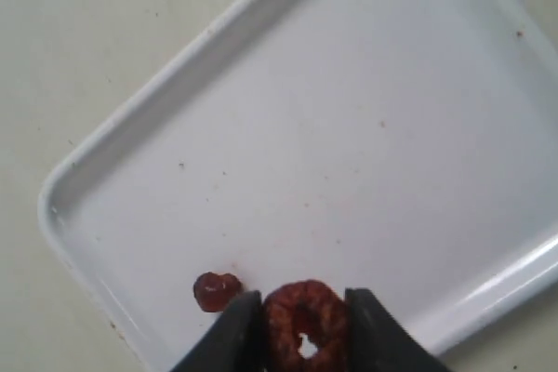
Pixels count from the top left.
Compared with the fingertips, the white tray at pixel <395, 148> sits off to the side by 4.7 cm to the right.
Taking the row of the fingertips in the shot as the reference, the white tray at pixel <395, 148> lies above it.
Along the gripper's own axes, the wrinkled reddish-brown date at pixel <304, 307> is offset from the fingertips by 0.0 cm to the right, 1.0 cm up and 0.7 cm back.
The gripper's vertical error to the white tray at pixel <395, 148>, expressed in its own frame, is 1.8 cm up.
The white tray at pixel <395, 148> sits 22.2 cm from the camera.
